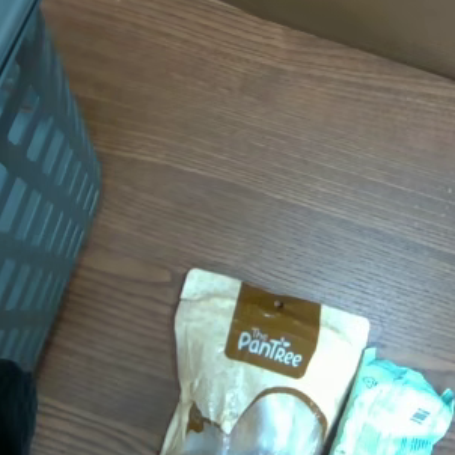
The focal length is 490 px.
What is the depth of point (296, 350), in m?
0.373
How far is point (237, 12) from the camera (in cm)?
46.4
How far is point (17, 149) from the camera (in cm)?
22.5
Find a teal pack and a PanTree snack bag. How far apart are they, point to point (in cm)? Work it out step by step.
Teal pack: at (398, 416), depth ≈ 37.3 cm
PanTree snack bag: at (270, 345), depth ≈ 36.8 cm
Gap across the image ≈ 11.3 cm
Depth gap = 37.3 - 36.8 = 0.5 cm
Straight-line distance = √(gap across the image² + depth gap²) = √(11.3² + 0.5²) = 11.3 cm
